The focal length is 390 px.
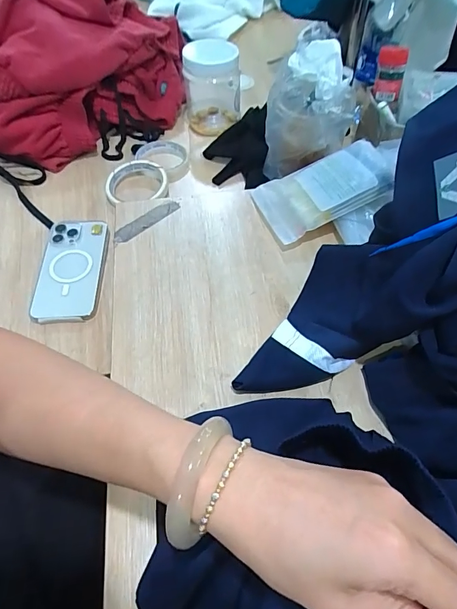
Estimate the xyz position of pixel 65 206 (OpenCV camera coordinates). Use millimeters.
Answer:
(-257, -155, 636)

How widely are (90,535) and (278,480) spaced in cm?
27.7

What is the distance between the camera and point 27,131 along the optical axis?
0.61 m

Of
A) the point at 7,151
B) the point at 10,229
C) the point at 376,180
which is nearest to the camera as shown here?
the point at 376,180

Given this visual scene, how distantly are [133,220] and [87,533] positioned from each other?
364mm

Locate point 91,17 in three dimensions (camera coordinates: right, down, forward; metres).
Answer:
(-0.221, -0.466, 0.653)

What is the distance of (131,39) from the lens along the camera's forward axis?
0.65 m

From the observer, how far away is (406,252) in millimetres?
351

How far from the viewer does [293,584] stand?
0.18 m

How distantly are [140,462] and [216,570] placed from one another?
0.375ft

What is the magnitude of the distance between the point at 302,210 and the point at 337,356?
201 millimetres

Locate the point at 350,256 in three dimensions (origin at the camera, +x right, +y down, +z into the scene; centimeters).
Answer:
(13.0, -5.1, 40.8)

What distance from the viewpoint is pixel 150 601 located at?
10.48 inches

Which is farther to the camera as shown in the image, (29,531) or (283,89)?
(283,89)

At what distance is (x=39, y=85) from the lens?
0.61 m

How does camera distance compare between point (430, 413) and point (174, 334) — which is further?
point (174, 334)

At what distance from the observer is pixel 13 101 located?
616 mm

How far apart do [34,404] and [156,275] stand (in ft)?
0.83

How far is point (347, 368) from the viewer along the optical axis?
40.0 centimetres

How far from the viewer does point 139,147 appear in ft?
2.24

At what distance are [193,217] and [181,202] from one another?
33mm

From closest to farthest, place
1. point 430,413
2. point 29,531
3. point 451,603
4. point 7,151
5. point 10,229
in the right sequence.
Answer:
1. point 451,603
2. point 430,413
3. point 29,531
4. point 10,229
5. point 7,151

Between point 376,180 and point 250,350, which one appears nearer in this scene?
point 250,350
